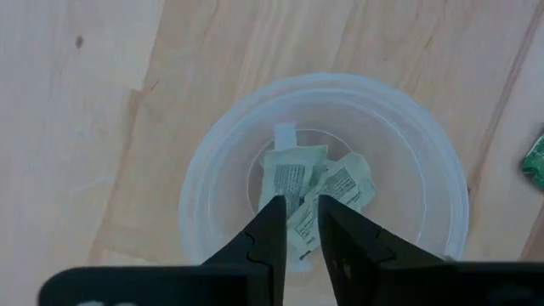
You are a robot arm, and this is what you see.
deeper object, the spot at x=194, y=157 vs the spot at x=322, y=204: spot at x=194, y=157
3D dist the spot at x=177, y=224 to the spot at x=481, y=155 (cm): 17.8
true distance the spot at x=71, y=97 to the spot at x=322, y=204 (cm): 14.1
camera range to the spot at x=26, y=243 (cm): 15.2
